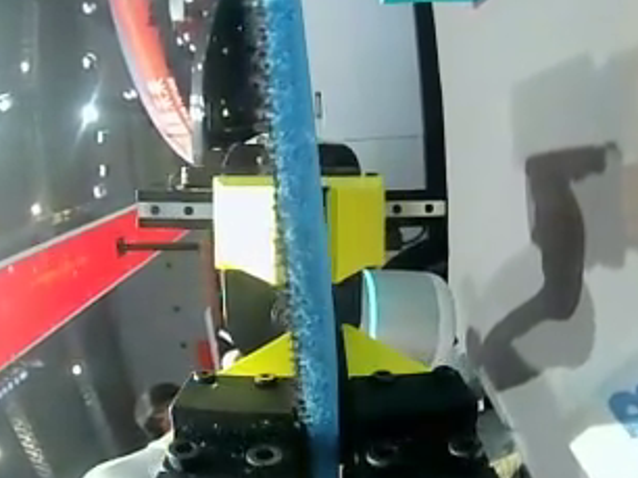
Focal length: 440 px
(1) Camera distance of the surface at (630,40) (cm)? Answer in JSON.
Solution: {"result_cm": 23.1}
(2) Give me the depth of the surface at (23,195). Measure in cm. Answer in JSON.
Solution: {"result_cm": 449.0}
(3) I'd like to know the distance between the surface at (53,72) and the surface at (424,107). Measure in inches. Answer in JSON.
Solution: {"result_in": 192.2}
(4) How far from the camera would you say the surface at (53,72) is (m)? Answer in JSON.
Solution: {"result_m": 4.727}
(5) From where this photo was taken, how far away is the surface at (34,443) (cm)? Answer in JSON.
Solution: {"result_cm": 438.8}
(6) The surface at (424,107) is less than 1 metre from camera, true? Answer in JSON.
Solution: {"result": false}
